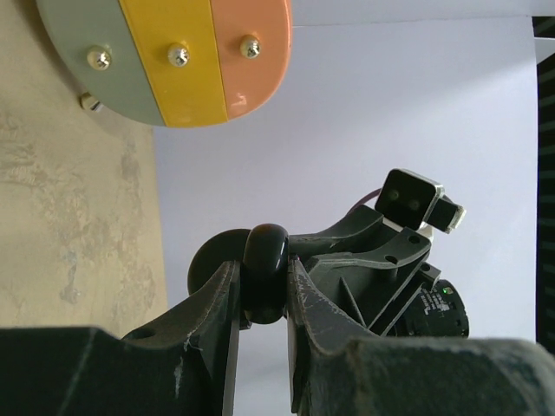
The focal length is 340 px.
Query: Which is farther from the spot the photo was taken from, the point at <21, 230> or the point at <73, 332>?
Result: the point at <21, 230>
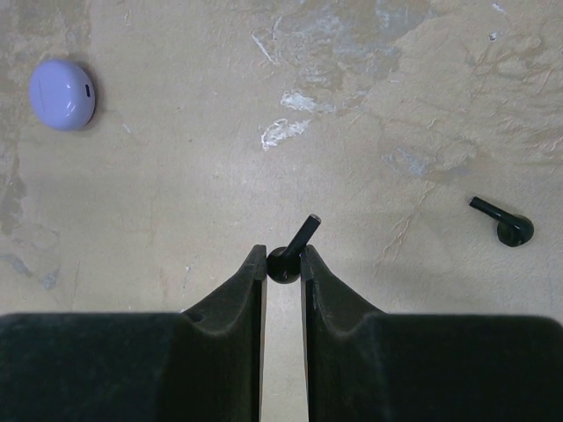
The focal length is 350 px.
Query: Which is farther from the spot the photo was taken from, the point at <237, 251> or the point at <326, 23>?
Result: the point at <237, 251>
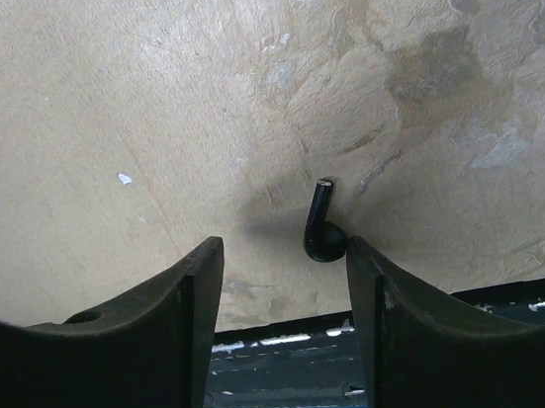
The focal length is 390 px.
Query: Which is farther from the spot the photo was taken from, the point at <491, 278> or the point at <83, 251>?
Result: the point at <83, 251>
